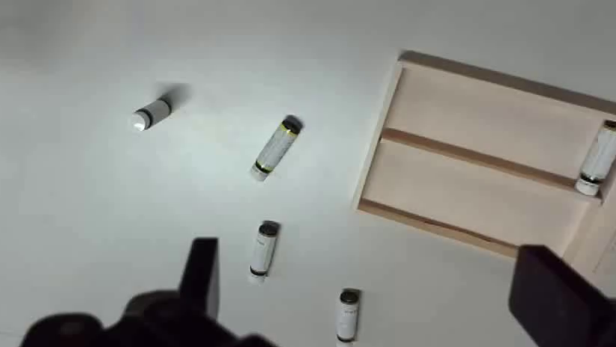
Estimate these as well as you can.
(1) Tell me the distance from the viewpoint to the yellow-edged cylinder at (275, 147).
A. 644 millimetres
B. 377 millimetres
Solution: A. 644 millimetres
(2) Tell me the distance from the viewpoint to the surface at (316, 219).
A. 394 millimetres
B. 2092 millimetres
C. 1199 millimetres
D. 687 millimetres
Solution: D. 687 millimetres
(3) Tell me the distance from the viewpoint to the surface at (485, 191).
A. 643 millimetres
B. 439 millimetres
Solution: A. 643 millimetres
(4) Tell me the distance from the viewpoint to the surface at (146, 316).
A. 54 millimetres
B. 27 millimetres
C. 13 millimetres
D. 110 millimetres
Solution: D. 110 millimetres
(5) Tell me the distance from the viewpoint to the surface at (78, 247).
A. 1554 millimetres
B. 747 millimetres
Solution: B. 747 millimetres
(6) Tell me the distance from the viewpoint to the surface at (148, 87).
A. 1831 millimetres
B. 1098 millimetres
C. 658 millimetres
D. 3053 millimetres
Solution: C. 658 millimetres
